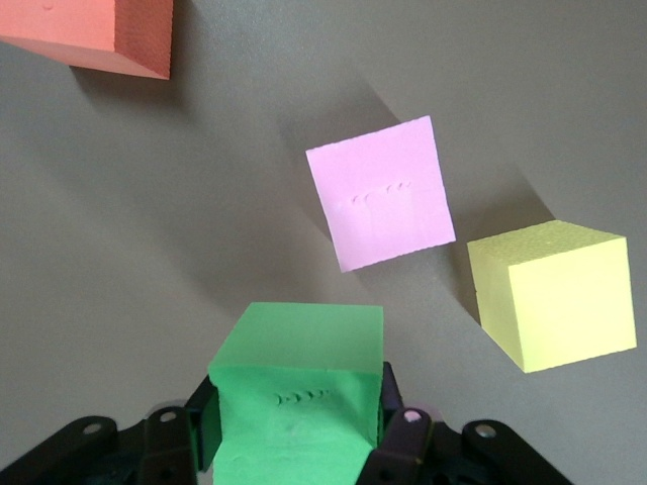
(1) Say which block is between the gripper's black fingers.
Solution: The green block is between the gripper's black fingers.
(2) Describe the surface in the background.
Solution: It is a plain, smooth grey surface with shadows cast across it.
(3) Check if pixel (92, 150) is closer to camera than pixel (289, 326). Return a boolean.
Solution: false
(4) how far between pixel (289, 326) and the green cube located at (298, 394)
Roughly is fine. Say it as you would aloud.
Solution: three centimetres
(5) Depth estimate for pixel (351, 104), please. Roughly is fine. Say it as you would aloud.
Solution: twenty-four centimetres
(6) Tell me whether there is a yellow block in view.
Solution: Yes, there is.
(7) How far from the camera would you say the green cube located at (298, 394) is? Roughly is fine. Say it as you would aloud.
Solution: thirteen centimetres
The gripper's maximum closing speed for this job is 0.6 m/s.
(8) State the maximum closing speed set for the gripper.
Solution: The maximum closing speed is set to 0.6 m/s.
